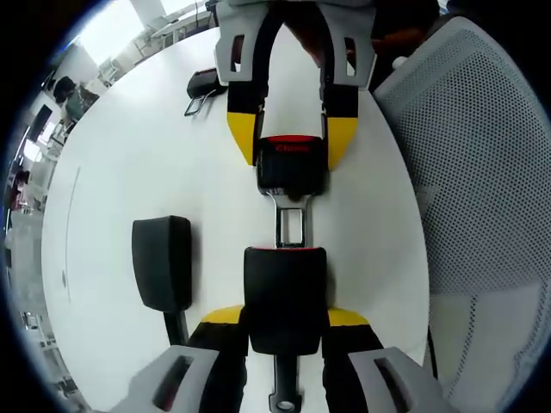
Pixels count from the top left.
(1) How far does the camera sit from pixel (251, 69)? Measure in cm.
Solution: 8.3 centimeters.
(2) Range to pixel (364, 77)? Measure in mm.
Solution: 80 millimeters.
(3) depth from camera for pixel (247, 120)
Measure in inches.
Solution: 4.3 inches.
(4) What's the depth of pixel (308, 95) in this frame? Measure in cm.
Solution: 16.2 centimeters.
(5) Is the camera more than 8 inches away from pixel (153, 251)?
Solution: No.
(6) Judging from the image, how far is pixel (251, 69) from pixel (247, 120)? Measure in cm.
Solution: 3.7 centimeters.
